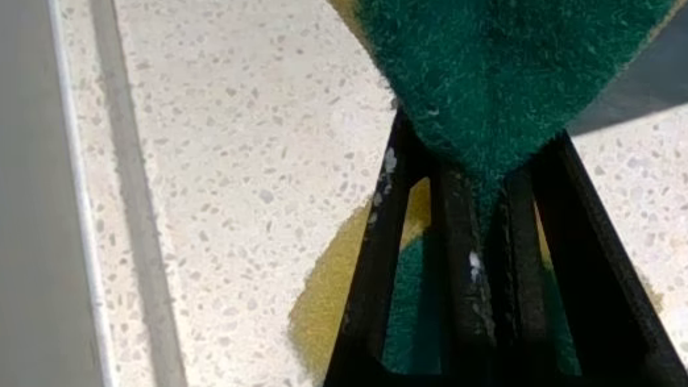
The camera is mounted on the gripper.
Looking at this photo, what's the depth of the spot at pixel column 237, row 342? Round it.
Approximately 0.31 m.
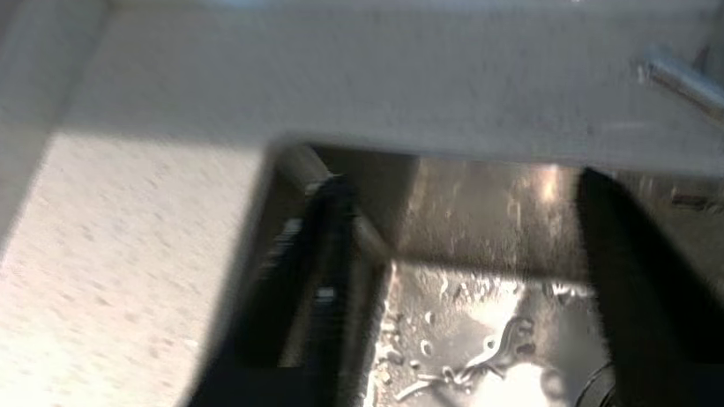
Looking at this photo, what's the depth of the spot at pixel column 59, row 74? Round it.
Approximately 0.42 m.
